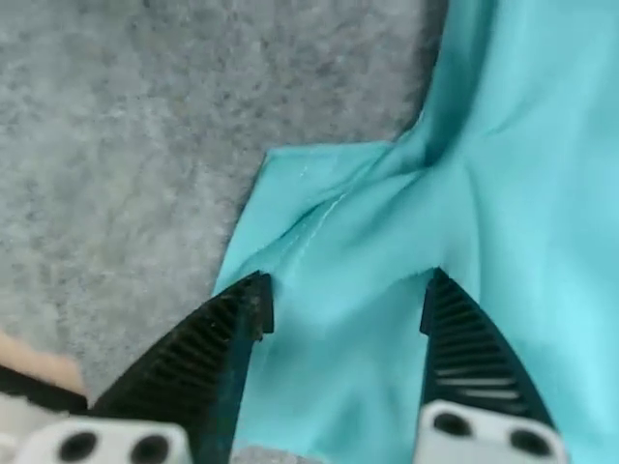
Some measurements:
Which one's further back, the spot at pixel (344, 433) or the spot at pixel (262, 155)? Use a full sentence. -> Of the two, the spot at pixel (344, 433) and the spot at pixel (262, 155), the farther is the spot at pixel (344, 433).
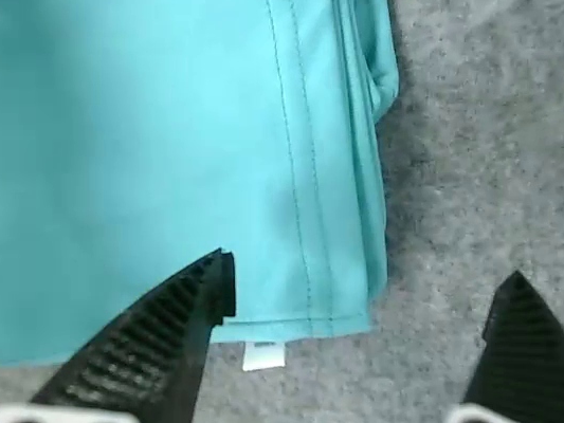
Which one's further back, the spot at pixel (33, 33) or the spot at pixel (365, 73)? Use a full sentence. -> Of the two, the spot at pixel (33, 33) and the spot at pixel (365, 73), the farther is the spot at pixel (33, 33).
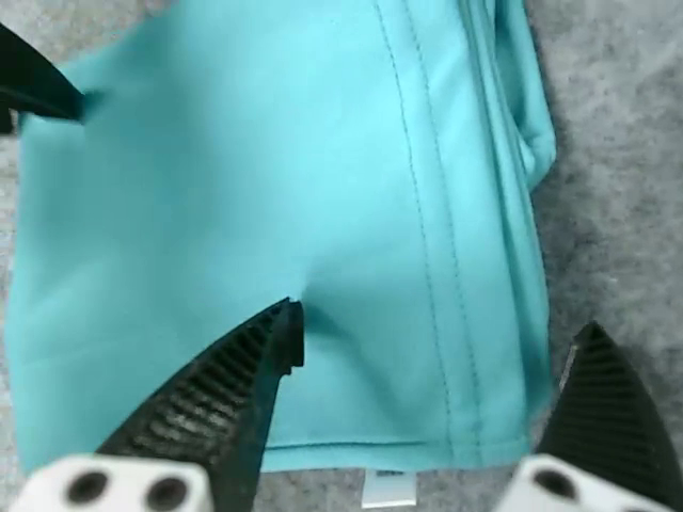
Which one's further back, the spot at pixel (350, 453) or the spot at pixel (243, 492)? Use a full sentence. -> Of the two, the spot at pixel (350, 453) and the spot at pixel (243, 492), the farther is the spot at pixel (350, 453).
